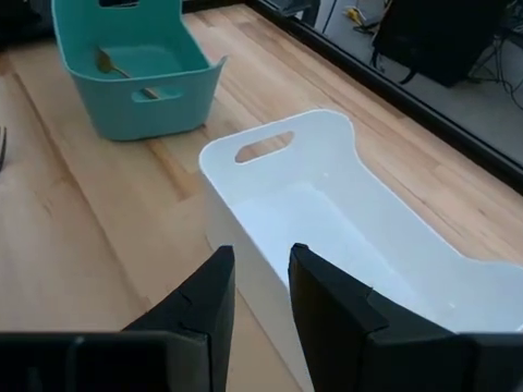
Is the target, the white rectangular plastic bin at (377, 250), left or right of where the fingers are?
Right

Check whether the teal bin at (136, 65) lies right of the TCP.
No

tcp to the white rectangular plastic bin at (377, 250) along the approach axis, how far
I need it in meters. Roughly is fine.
Around 0.17 metres

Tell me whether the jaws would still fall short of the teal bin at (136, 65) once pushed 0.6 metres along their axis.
No

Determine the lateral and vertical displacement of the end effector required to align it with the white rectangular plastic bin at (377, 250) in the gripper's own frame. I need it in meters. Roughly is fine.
0.11 metres right, then 0.09 metres down

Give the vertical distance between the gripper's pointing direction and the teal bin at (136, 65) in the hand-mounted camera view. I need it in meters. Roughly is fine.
0.05 metres up

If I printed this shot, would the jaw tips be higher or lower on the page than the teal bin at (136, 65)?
Lower

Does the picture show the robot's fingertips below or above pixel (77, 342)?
Above

